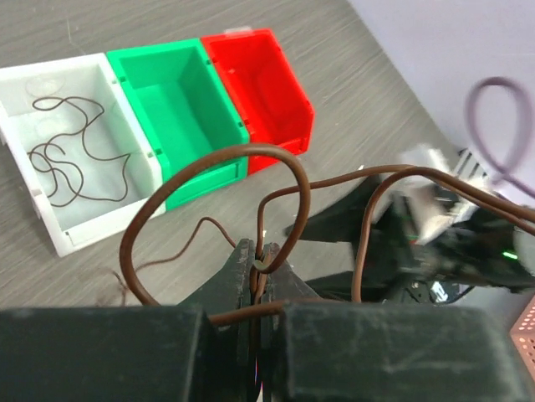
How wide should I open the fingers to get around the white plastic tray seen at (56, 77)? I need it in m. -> 0.120 meters
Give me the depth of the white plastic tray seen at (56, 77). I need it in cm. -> 37.0 centimeters
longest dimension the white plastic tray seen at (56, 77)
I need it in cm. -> 18.4 centimeters
